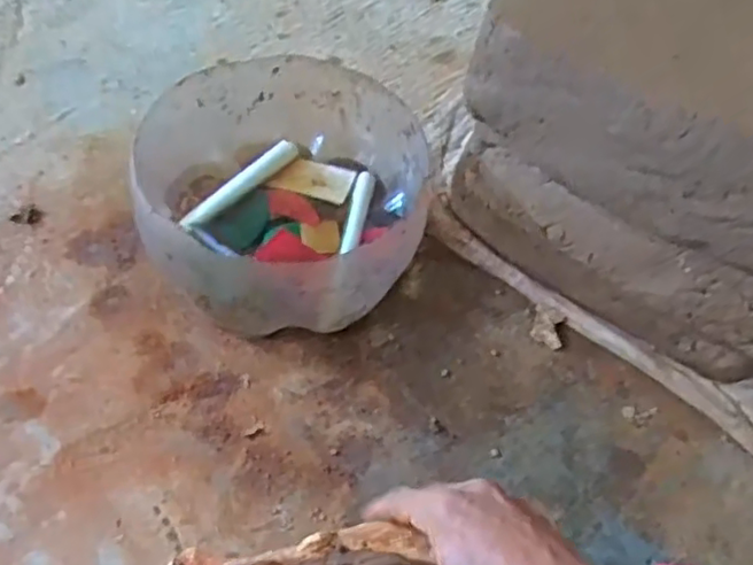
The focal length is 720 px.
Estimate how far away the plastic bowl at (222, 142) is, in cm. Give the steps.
Endpoints: (130, 195), (430, 195)
True span ≈ 26.2 cm
Span in the image = 430 - 130 = 300 px
Distance = focal length * true span / span in the image = 720 * 26.2 / 300 = 62.9 cm
